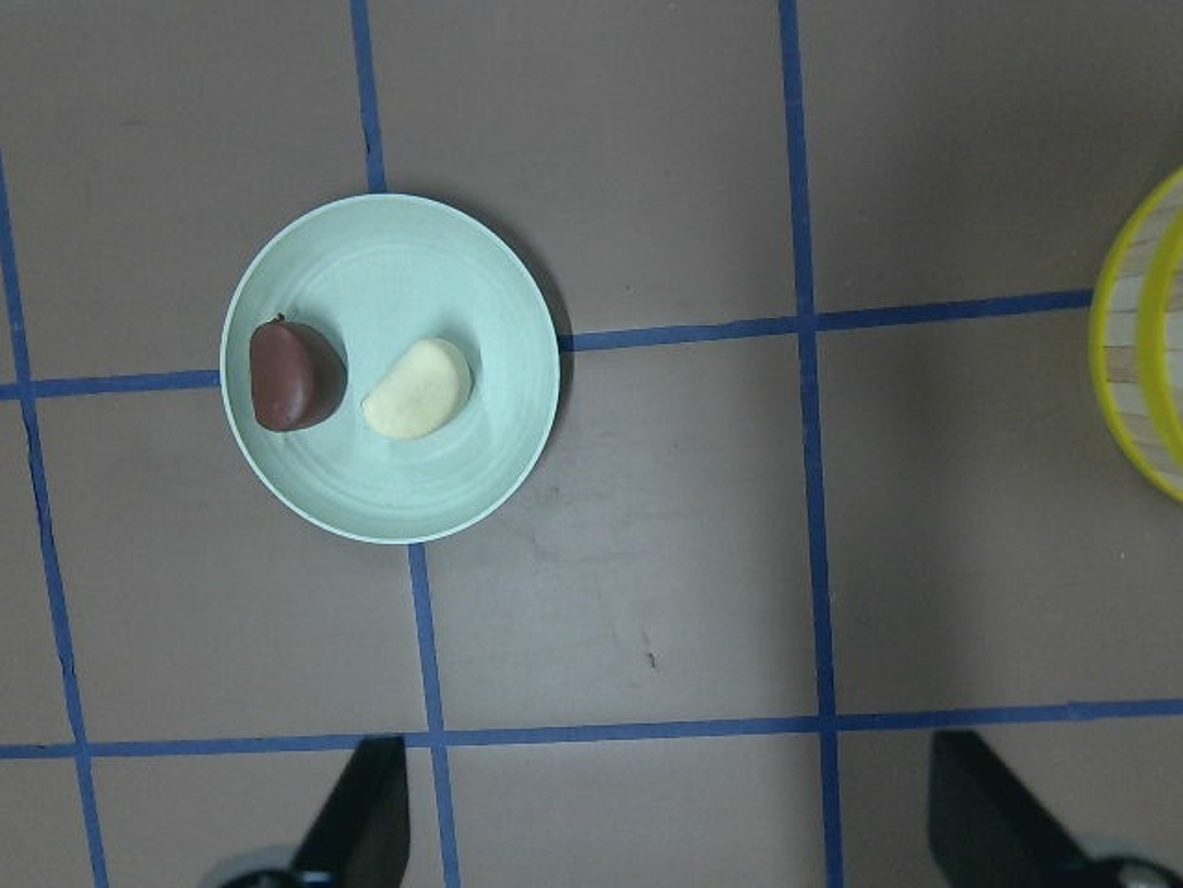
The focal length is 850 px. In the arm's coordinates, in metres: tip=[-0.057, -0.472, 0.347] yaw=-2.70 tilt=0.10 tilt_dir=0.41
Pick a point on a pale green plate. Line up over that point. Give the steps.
Pale green plate: pixel (383, 272)
Spot straight below the gripper: (678, 482)
Error right in the image: about -0.174 m
Error up in the image: about 0.125 m
Image right, in the arm's axes = (cos(yaw), sin(yaw)) = (cos(-2.70), sin(-2.70)) = (-0.904, -0.427)
Image up, in the arm's axes = (-sin(yaw), cos(yaw)) = (0.427, -0.904)
Move = error right * image right + error up * image up = -0.174 * (-0.904, -0.427) + 0.125 * (0.427, -0.904) = (0.211, -0.039) m
New position = tip + move = (-0.057, -0.472) + (0.211, -0.039) = (0.154, -0.511) m
Distance to move = sqrt(0.211^2 + (-0.039)^2) = 0.215 m
Lined up already (within 0.02 m)? 0.215 >= 0.02, so no
